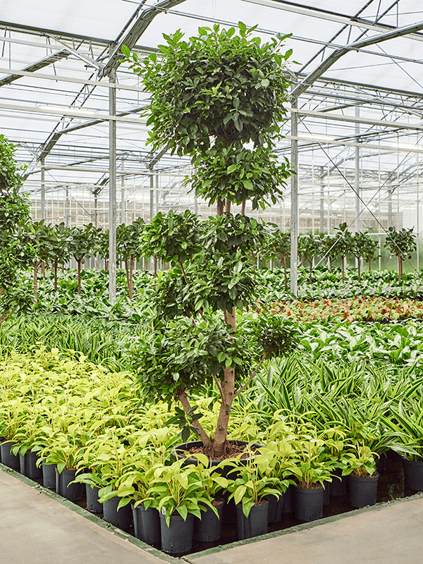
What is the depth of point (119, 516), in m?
2.89
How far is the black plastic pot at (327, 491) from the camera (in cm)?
317.0
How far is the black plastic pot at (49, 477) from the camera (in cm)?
341.0
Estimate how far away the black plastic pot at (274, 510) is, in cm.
294.7
